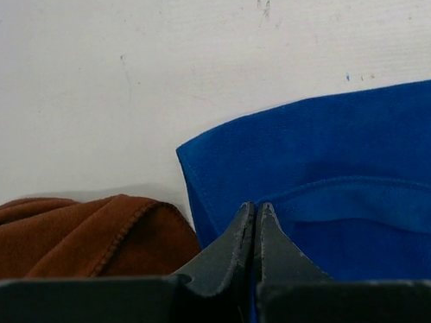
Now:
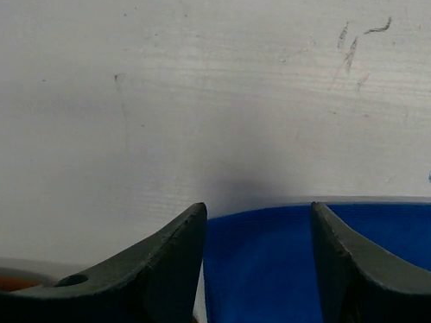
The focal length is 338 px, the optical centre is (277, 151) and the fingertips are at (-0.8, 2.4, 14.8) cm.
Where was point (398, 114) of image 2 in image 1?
[310, 38]
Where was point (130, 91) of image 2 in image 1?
[131, 63]
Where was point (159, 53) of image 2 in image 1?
[146, 38]
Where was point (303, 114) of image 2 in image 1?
[243, 53]
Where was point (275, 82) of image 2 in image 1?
[220, 38]
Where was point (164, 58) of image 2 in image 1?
[150, 40]
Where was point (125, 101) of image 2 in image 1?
[128, 70]
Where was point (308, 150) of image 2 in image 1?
[251, 76]
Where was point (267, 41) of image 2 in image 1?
[211, 15]
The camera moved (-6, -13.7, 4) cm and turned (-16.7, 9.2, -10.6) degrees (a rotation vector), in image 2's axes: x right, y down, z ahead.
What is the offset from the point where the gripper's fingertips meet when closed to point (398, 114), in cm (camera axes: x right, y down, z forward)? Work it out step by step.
Match in image 1: (310, 38)
Lens distortion: small
Without the rotation = (310, 38) rotated by (16.7, -9.2, 10.6) degrees = (290, -81)
Parallax in y = -81 − 114 = -195 px
Pixels from centre = -81 − 151 = -232 px
Depth = (focal length × move down − pixels from centre × move ahead) ÷ parallax = (338 × (-13.7) − (-232) × 4) ÷ (-195) = (-4630.6 − (-928)) ÷ (-195) = -3702.6 ÷ (-195) = 19.0 cm
Right of the camera = (x − centre x) × depth ÷ focal length = (398 − 277) × 19.0 ÷ 338 = 6.8 cm
Down from the camera = (y − centre y) × depth ÷ focal length = (114 − 151) × 19.0 ÷ 338 = -2.1 cm
From the fingertips = (right, down, depth) − fingertips = (6.8, -2.1, 19.0) − (-0.8, 2.4, 14.8) = (7.6, -4.5, 4.2) cm
Between the fingers? no
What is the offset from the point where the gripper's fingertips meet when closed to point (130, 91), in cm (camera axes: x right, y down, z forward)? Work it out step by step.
Match in image 1: (131, 63)
Lens distortion: small
Without the rotation = (131, 63) rotated by (16.7, -9.2, 10.6) degrees = (66, -109)
Parallax in y = -109 − 91 = -200 px
Pixels from centre = -109 − 151 = -260 px
Depth = (focal length × move down − pixels from centre × move ahead) ÷ parallax = (338 × (-13.7) − (-260) × 4) ÷ (-200) = (-4630.6 − (-1040)) ÷ (-200) = -3590.6 ÷ (-200) = 18.0 cm
Right of the camera = (x − centre x) × depth ÷ focal length = (130 − 277) × 18.0 ÷ 338 = -7.8 cm
Down from the camera = (y − centre y) × depth ÷ focal length = (91 − 151) × 18.0 ÷ 338 = -3.2 cm
From the fingertips = (right, down, depth) − fingertips = (-7.8, -3.2, 18.0) − (-0.8, 2.4, 14.8) = (-7.0, -5.6, 3.2) cm
Between the fingers? no
